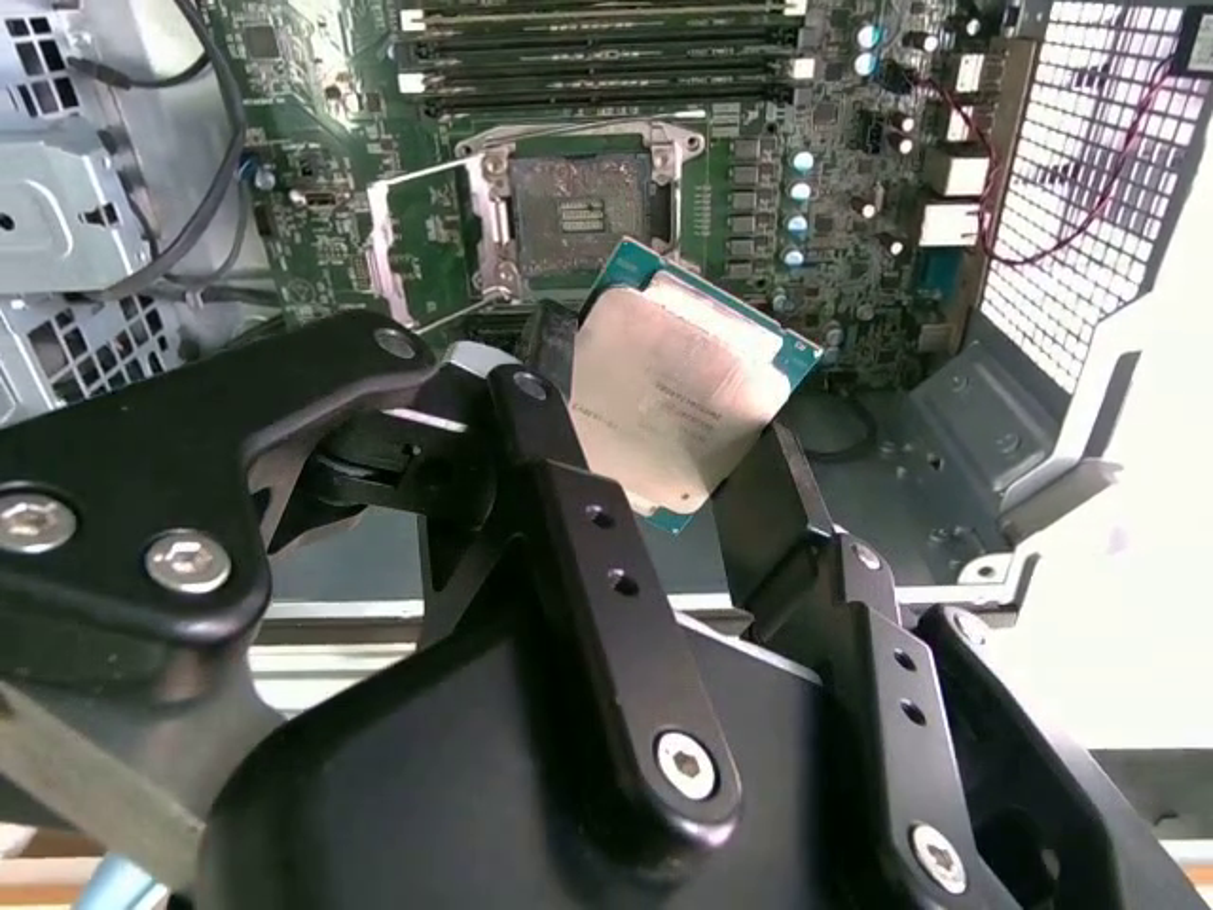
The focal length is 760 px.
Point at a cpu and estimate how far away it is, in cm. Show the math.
Location: (687, 378)
Opposite edges: (575, 338), (751, 442)
Apparent size = √((751 - 575)² + (442 - 338)²) = 204 px
Actual size ≈ 4.2 cm
Distance from the camera = focal length · actual size / apparent size = 760 · 4.2 / 204 = 15.6 cm
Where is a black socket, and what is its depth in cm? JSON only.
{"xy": [567, 200], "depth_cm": 32.0}
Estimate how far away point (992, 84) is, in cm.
28.1
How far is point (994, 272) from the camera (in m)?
0.30
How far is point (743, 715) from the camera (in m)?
0.08
